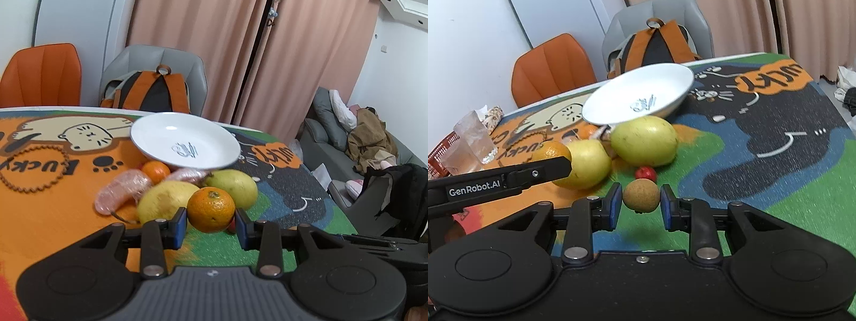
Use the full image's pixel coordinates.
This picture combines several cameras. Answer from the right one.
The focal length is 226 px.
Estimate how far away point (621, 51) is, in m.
0.85
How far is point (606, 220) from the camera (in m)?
0.10
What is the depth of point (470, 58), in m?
0.82
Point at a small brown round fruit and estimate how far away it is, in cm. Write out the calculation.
Pixel: (640, 195)
Edges: (641, 178), (641, 213)
Span in pixels = 213 - 178 = 35 px
True span: about 2.2 cm
Depth = focal length * true span / span in pixels = 226 * 2.2 / 35 = 14.2 cm
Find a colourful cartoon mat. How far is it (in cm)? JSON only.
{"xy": [787, 147], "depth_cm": 22.2}
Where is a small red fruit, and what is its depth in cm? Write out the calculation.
Pixel: (646, 172)
Edges: (635, 171), (656, 175)
Span in pixels = sqrt((656 - 635)^2 + (175 - 171)^2) = 21 px
True span: about 2.4 cm
Depth = focal length * true span / span in pixels = 226 * 2.4 / 21 = 25.8 cm
